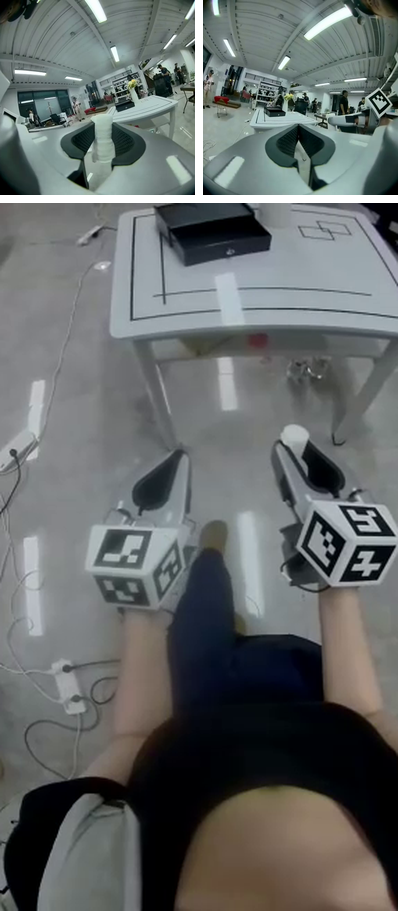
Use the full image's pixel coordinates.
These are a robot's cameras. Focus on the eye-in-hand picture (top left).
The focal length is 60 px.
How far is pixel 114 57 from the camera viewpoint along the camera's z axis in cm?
210.4

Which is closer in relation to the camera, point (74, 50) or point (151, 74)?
point (74, 50)

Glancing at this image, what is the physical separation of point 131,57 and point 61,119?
20.071 ft

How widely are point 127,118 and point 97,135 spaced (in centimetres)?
46.2

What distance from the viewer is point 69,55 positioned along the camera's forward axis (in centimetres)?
182.3

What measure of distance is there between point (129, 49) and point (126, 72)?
237.8cm

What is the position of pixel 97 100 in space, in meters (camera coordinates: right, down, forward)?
(-0.021, 0.285, 5.049)

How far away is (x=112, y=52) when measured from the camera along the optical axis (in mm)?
1820

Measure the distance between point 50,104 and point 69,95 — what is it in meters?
1.615

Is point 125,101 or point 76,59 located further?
point 76,59

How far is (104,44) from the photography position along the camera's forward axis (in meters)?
1.527

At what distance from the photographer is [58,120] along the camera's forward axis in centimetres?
280.6

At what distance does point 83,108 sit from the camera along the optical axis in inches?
189.62

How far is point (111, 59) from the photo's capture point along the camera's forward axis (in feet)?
8.198

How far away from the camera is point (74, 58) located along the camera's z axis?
205.8 cm

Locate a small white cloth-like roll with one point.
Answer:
(103, 141)

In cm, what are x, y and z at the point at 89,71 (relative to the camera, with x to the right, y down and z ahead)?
(-58.5, -172.5, 355.5)

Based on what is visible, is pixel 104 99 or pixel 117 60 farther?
pixel 104 99
